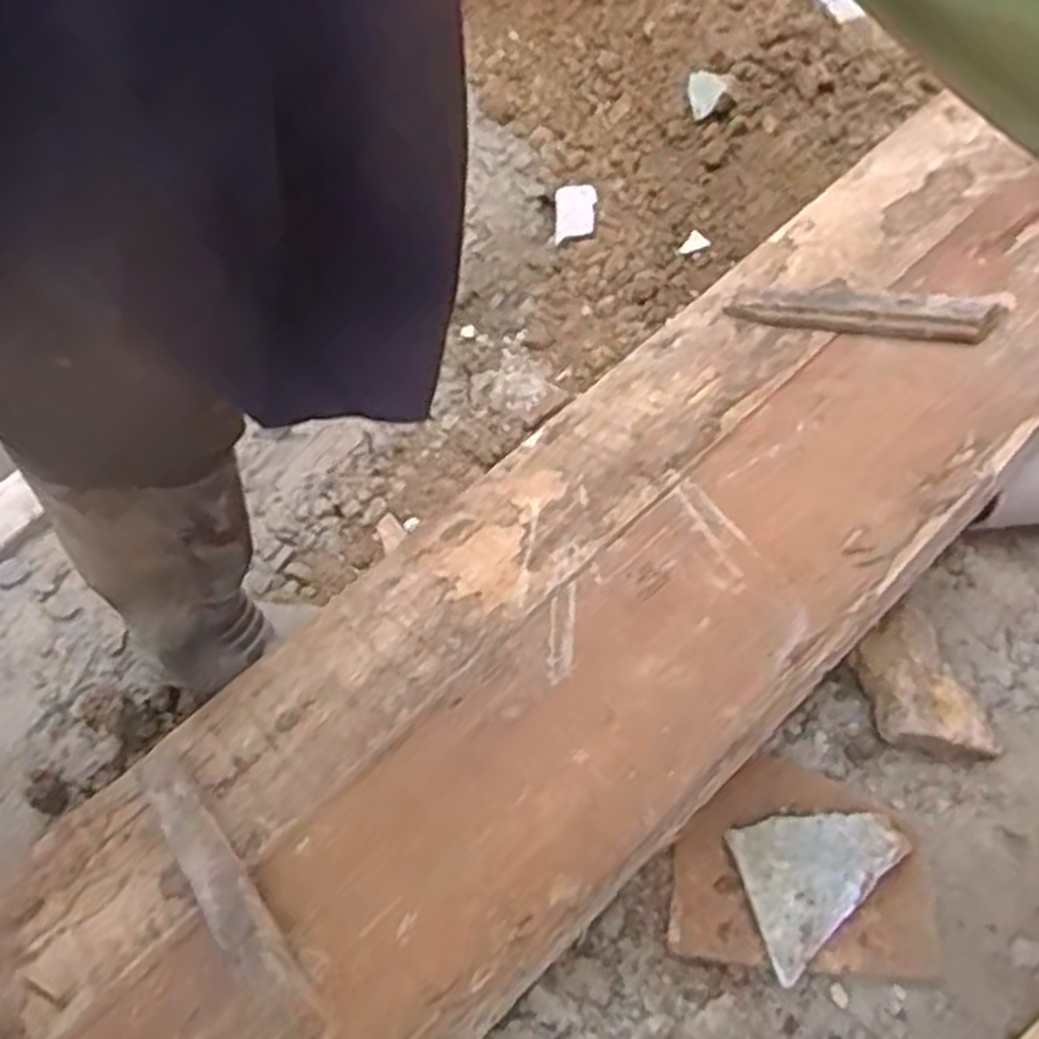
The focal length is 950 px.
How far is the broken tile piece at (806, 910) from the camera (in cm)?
55.7
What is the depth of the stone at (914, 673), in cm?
61.0
